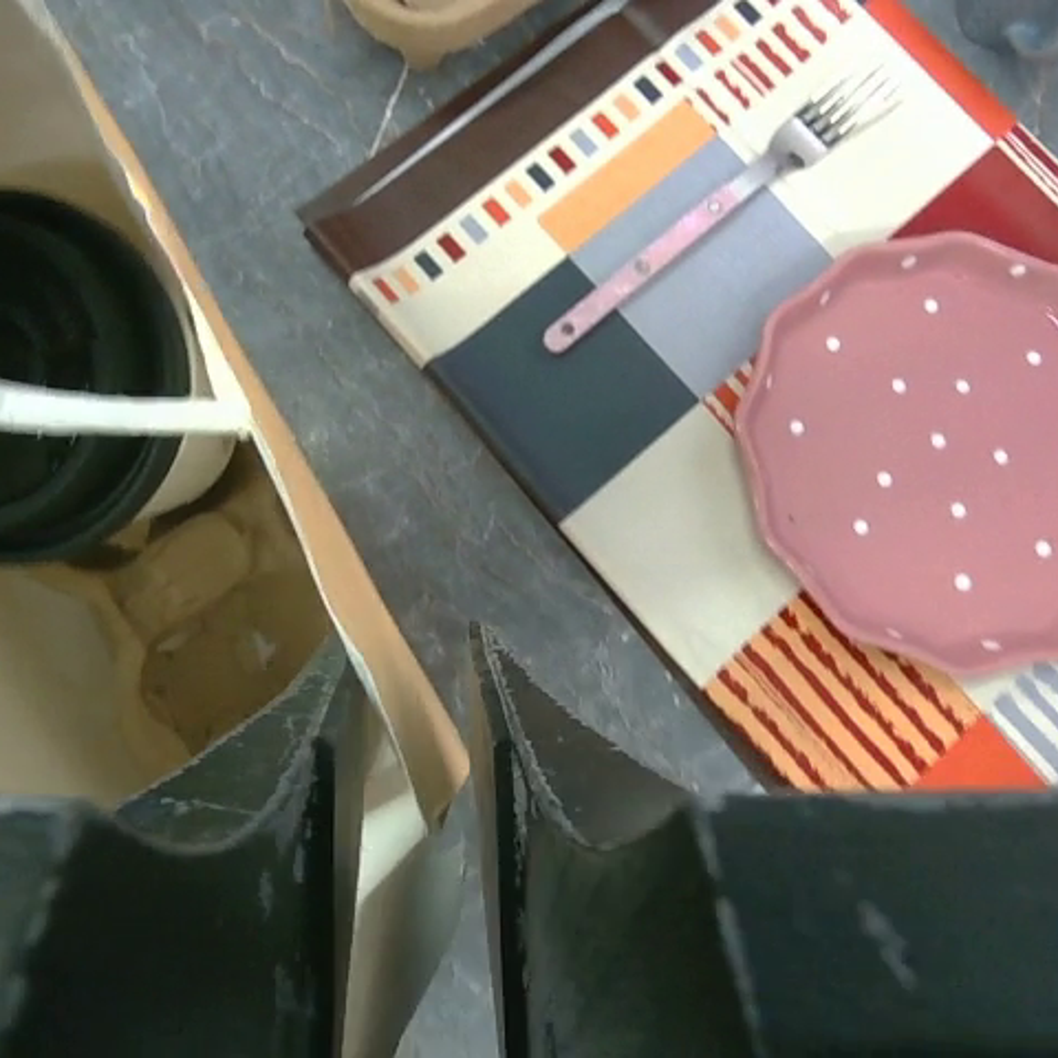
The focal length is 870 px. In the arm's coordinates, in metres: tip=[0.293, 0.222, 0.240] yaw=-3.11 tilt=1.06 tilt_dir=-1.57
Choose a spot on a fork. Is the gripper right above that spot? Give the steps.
Fork: pixel (858, 100)
Where the gripper would land: (397, 679)
Offset right in the picture ≈ 0.224 m
Offset up in the picture ≈ 0.274 m
Picture right, in the arm's axes = (cos(yaw), sin(yaw)) = (cos(-3.11), sin(-3.11)) = (-1.000, -0.032)
Picture up, in the arm's axes = (-sin(yaw), cos(yaw)) = (0.032, -1.000)
Move = offset right × picture right + offset up × picture up = 0.224 × (-1.000, -0.032) + 0.274 × (0.032, -1.000) = (-0.215, -0.281) m
Target = tip + move = (0.293, 0.222) + (-0.215, -0.281) = (0.078, -0.059) m
Distance to move = √((-0.215)² + (-0.281)²) = 0.354 m
Lined up (within 0.02 m)? 0.354 ≥ 0.02, so no
